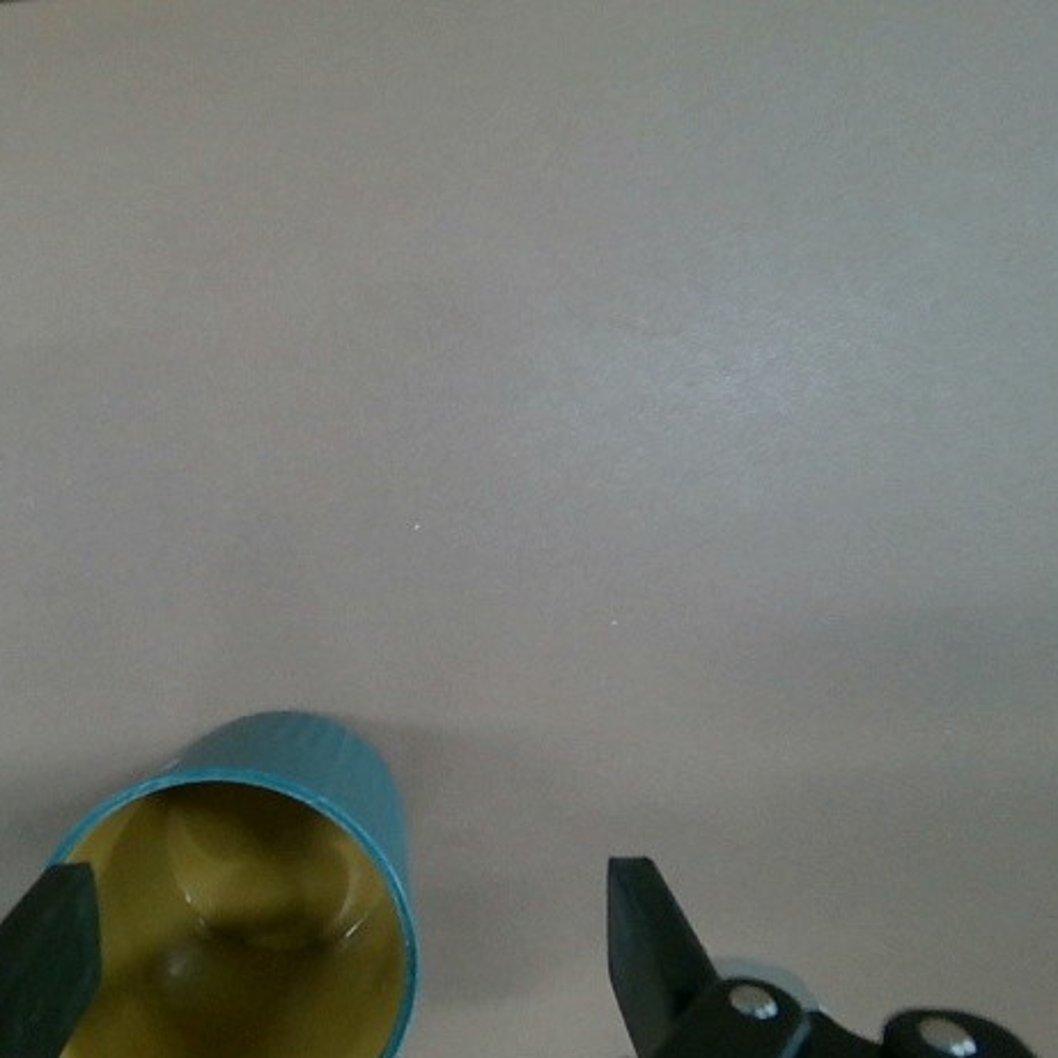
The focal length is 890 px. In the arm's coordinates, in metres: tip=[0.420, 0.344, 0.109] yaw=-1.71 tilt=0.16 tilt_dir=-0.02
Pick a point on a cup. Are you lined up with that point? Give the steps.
Cup: at (251, 866)
Where the gripper would land: (362, 841)
Error right in the image ≈ -0.039 m
Error up in the image ≈ -0.028 m
Image right, in the arm's axes = (cos(yaw), sin(yaw)) = (cos(-1.71), sin(-1.71)) = (-0.139, -0.990)
Image up, in the arm's axes = (-sin(yaw), cos(yaw)) = (0.990, -0.139)
Move = error right × image right + error up × image up = -0.039 × (-0.139, -0.990) + (-0.028) × (0.990, -0.139) = (-0.022, 0.043) m
Target = tip + move = (0.420, 0.344) + (-0.022, 0.043) = (0.398, 0.387) m
Length of the move = √((-0.022)² + 0.043²) = 0.048 m
Lined up (within 0.02 m)? 0.048 ≥ 0.02, so no
